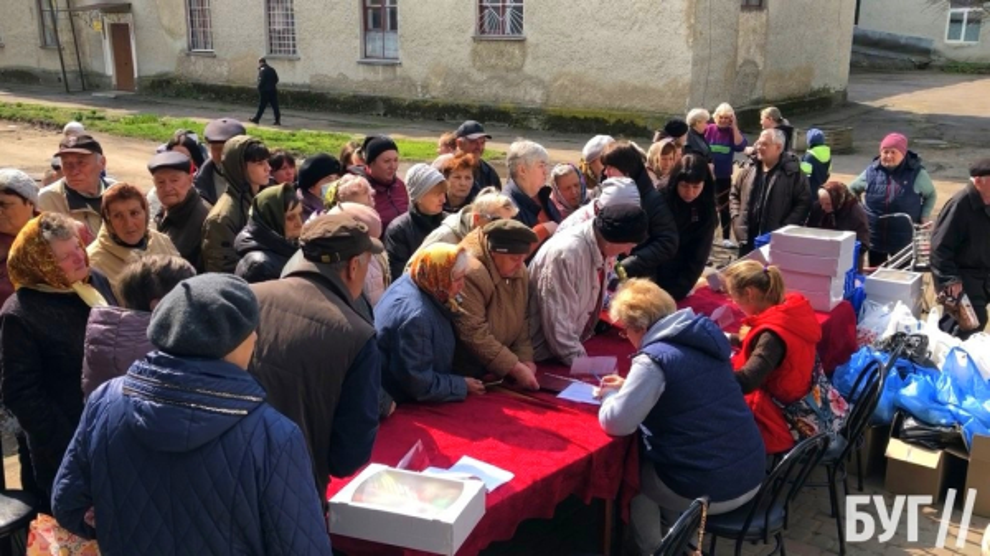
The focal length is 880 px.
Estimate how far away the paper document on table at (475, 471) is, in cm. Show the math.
Opposite edges: (424, 470), (513, 476)
Real size: about 34.7 cm
Apparent size = sqrt((513 - 424)^2 + (476 - 470)^2) = 89 px
Distance = focal length * real size / apparent size = 880 * 34.7 / 89 = 343.1 cm
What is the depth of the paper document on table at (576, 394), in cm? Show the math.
Opposite edges: (557, 395), (601, 402)
Real size: about 21.1 cm
Apparent size = sqrt((601 - 557)^2 + (402 - 395)^2) = 45 px
Distance = focal length * real size / apparent size = 880 * 21.1 / 45 = 412.6 cm
